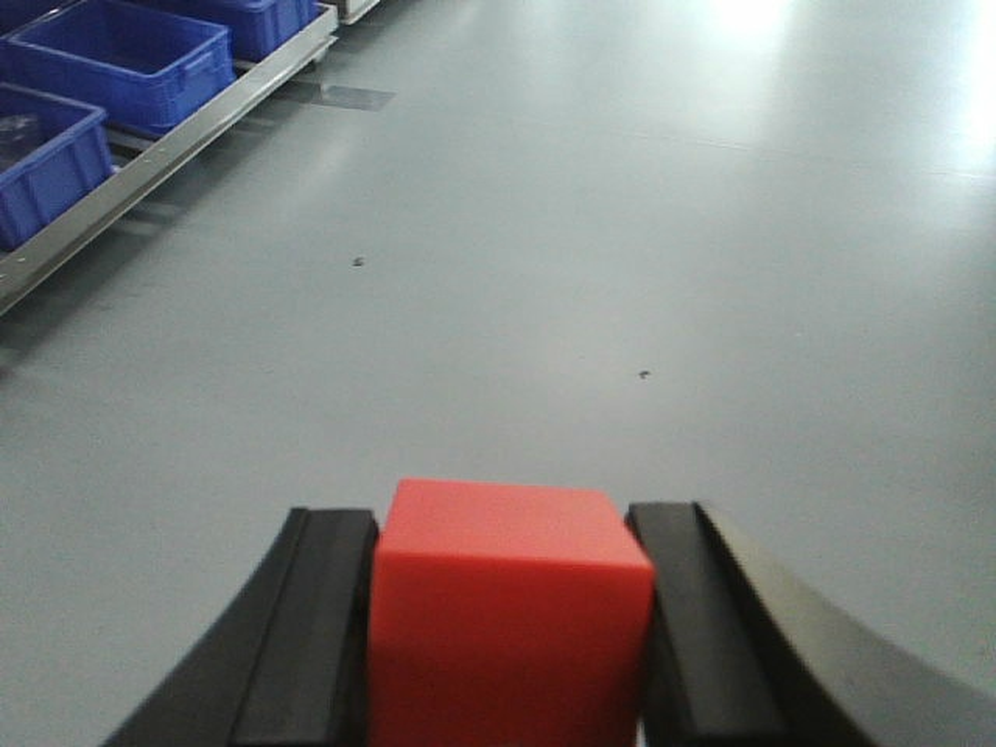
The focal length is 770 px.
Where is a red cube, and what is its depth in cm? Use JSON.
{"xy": [514, 590], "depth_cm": 9.7}
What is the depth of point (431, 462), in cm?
139.9
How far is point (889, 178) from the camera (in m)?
1.940
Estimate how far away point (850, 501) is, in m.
1.288
